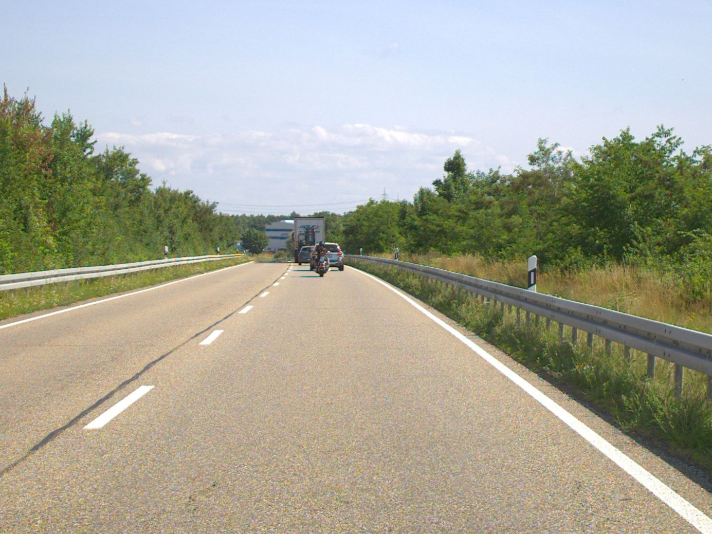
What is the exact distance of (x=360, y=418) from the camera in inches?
580

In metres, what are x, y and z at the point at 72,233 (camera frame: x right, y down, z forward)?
(-9.95, -1.17, 61.77)

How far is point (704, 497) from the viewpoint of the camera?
10203 millimetres

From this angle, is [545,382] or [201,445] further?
[545,382]

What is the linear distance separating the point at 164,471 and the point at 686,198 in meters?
38.3

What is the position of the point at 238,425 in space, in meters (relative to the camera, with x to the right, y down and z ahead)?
(-0.95, 1.27, 14.22)

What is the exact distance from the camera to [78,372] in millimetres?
19913

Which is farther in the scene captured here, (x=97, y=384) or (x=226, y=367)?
(x=226, y=367)

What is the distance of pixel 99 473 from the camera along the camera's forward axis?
11384 mm

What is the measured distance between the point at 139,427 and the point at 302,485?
11.6 ft

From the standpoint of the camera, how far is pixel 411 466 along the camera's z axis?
1182 centimetres

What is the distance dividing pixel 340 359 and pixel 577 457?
9.87 metres

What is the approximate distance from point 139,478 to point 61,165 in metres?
54.4

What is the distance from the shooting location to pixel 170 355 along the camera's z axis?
895 inches

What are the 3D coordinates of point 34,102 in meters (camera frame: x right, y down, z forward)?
(-10.96, -5.58, 60.09)

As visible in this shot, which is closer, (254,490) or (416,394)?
(254,490)

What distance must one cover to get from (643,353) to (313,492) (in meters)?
7.57

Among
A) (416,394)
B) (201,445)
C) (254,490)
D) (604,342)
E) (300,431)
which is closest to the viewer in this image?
(254,490)

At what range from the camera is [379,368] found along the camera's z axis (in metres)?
20.5

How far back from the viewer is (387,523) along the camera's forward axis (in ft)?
30.9

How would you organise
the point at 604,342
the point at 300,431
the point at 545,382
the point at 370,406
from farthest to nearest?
the point at 604,342
the point at 545,382
the point at 370,406
the point at 300,431

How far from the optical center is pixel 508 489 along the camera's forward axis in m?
10.6

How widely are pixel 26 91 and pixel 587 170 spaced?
19877 mm
